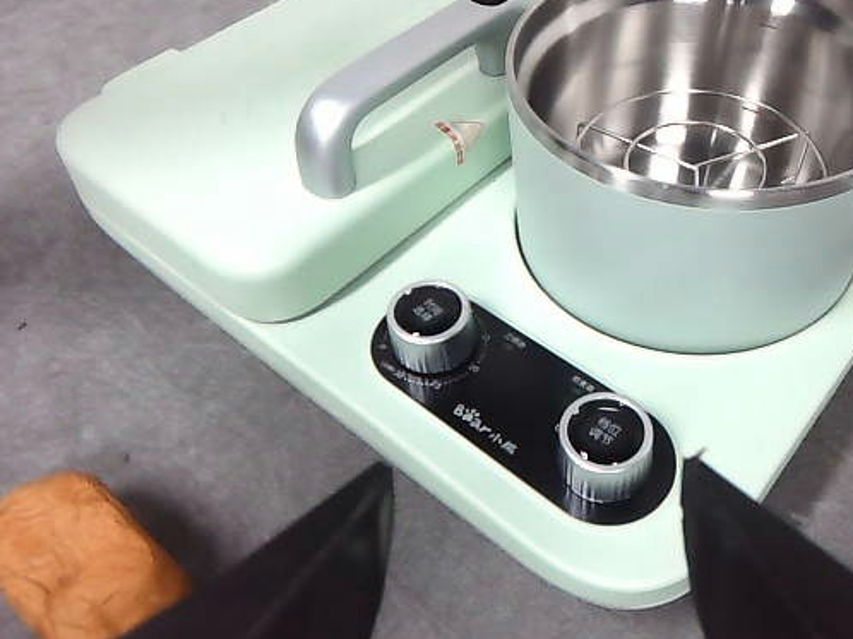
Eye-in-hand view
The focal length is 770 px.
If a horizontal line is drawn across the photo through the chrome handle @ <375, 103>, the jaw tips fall below it.
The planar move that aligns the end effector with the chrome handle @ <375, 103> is 6 centimeters left and 3 centimeters up.
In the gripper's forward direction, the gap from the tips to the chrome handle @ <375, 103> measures 21 centimeters.
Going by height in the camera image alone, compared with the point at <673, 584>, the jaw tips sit higher.
